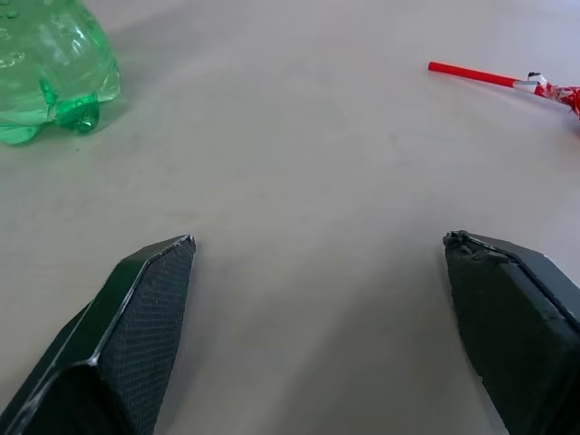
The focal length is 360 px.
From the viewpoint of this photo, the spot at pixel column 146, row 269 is 72 millimetres away.
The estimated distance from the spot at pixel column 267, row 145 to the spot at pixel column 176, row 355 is 85 millimetres.
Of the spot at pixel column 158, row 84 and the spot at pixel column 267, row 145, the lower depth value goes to the spot at pixel column 267, row 145.
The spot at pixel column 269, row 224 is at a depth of 115 millimetres.
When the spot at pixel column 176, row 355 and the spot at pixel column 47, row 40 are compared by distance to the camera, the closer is the spot at pixel column 176, row 355.
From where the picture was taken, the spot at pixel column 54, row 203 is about 123 millimetres away.
